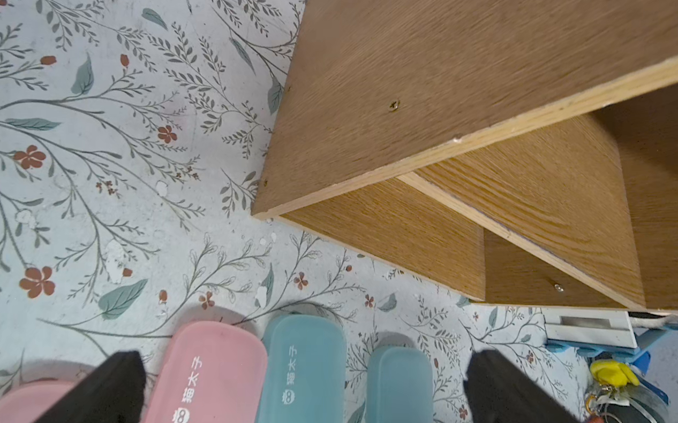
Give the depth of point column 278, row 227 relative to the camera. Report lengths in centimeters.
around 32.2 centimeters
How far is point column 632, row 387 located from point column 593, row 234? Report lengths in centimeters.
around 43.1 centimeters
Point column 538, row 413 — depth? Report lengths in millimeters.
around 78 millimeters
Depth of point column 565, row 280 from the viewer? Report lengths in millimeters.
around 388 millimeters
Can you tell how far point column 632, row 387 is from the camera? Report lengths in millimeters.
around 594 millimeters
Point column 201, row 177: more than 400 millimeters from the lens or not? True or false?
false
